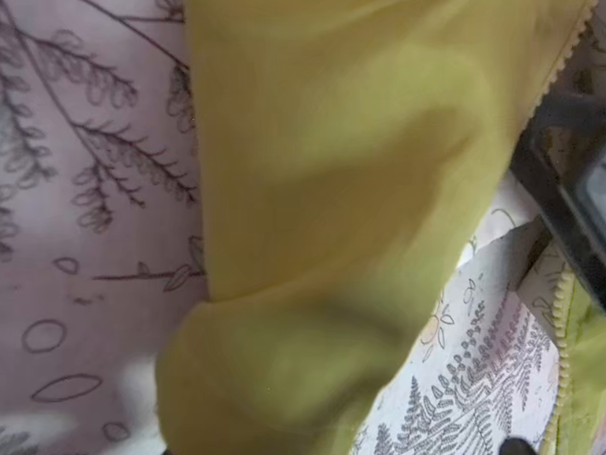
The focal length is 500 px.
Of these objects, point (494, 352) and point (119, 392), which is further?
point (494, 352)

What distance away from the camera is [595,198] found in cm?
8.6

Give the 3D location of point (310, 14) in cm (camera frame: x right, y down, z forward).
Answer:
(0.1, -3.3, 8.0)

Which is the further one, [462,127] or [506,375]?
[506,375]

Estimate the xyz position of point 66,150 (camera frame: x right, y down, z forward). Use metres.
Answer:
(-0.037, -0.012, 0.083)

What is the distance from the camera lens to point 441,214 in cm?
8.6

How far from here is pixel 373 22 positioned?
0.081 metres

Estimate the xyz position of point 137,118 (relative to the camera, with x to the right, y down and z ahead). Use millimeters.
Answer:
(-28, -18, 89)

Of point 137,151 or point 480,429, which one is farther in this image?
point 480,429

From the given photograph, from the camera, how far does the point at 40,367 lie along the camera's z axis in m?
0.091

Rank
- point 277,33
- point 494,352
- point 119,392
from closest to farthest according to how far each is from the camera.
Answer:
point 277,33 → point 119,392 → point 494,352

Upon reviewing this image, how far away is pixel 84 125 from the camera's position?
8.4 cm

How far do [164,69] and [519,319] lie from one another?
0.198 metres

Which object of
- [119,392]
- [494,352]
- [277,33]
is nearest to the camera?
[277,33]

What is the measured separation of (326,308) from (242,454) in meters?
0.027

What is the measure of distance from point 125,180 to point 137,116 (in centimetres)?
1.1

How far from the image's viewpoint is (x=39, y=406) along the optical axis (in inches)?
3.68

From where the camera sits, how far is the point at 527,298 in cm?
20.9

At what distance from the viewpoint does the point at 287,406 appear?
8.6 centimetres

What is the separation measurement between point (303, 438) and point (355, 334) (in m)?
0.019

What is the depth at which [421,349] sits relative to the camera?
17.6cm

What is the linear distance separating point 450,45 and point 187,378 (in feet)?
0.227
